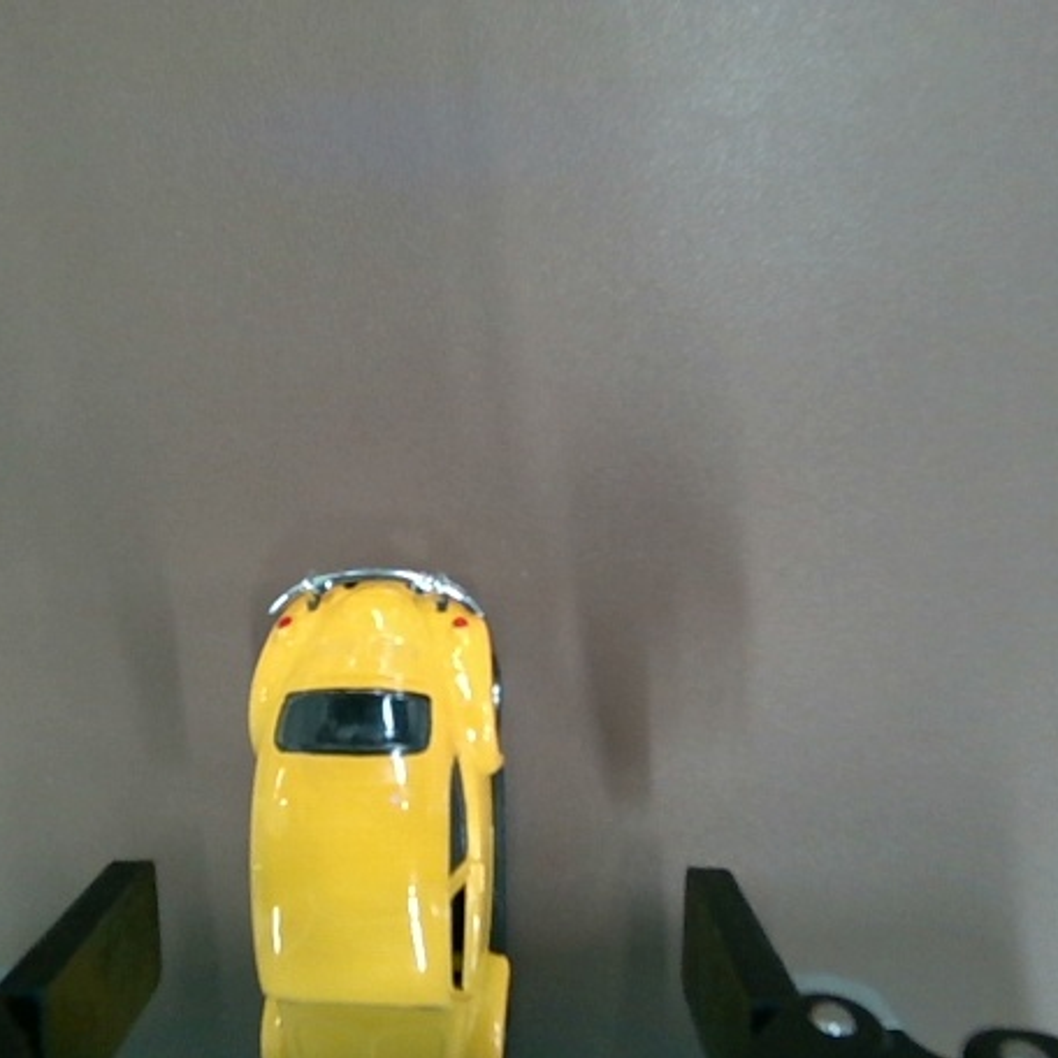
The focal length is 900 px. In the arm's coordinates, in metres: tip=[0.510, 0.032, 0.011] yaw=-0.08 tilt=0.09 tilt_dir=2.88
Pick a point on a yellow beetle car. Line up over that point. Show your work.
Yellow beetle car: pixel (377, 799)
Where the gripper would land: (429, 887)
Gap right in the picture ~ -0.005 m
Gap up in the picture ~ 0.024 m
Picture right, in the arm's axes = (cos(yaw), sin(yaw)) = (cos(-0.08), sin(-0.08)) = (0.997, -0.080)
Picture up, in the arm's axes = (-sin(yaw), cos(yaw)) = (0.080, 0.997)
Move = gap right * picture right + gap up * picture up = -0.005 * (0.997, -0.080) + 0.024 * (0.080, 0.997) = (-0.003, 0.024) m
Target = tip + move = (0.510, 0.032) + (-0.003, 0.024) = (0.507, 0.056) m
Length of the move = sqrt((-0.003)**2 + 0.024**2) = 0.024 m
Lined up before moving (within 0.02 m)? 0.024 >= 0.02, so no
